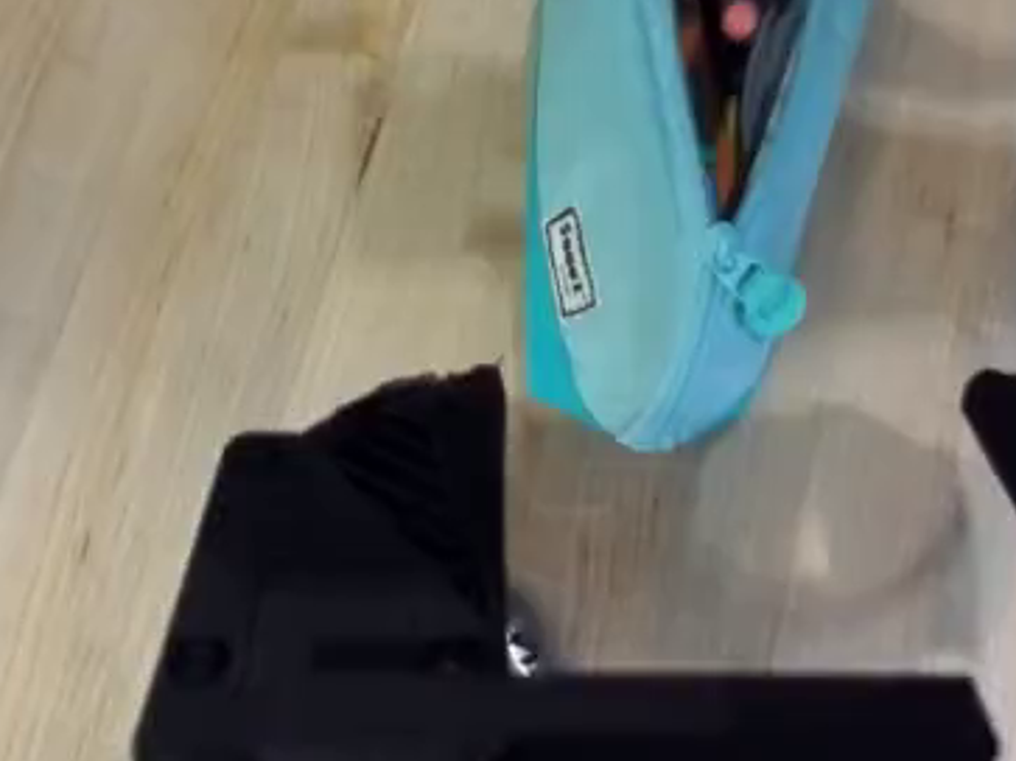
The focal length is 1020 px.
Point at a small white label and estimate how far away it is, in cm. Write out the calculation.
Location: (575, 283)
Edges: (559, 213), (579, 311)
Size in the image = sqrt((579 - 559)^2 + (311 - 213)^2) = 100 px
Physical size: about 3.2 cm
Distance = focal length * physical size / size in the image = 1020 * 3.2 / 100 = 32.6 cm
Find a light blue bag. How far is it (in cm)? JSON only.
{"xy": [667, 297], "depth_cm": 28.2}
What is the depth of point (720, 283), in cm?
27.1
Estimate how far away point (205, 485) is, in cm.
36.2
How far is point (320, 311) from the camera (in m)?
0.371
